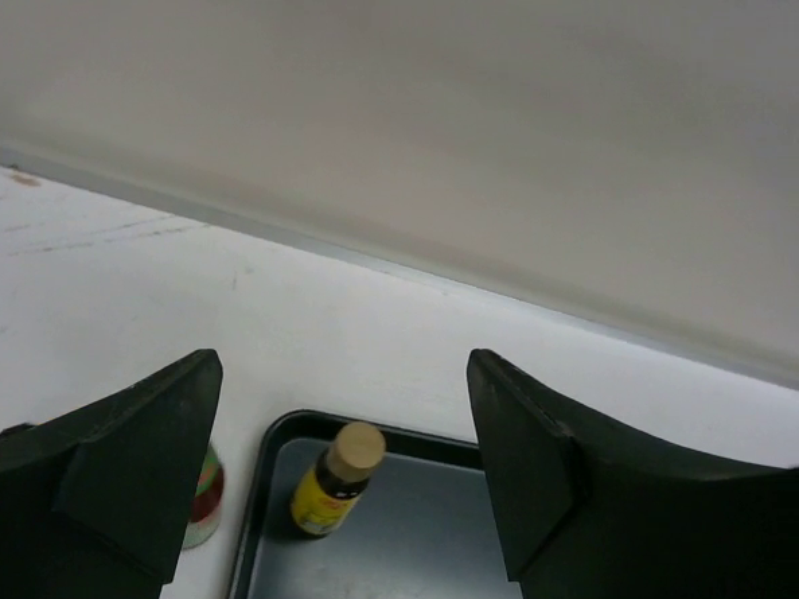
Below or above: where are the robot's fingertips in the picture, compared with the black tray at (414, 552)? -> The robot's fingertips appear above the black tray at (414, 552) in the picture.
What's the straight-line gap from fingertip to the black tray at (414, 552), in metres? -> 0.329 m away.
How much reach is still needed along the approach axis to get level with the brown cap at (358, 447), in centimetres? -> About 4.4 cm, forward only.
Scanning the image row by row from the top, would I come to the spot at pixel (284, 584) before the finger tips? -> No.
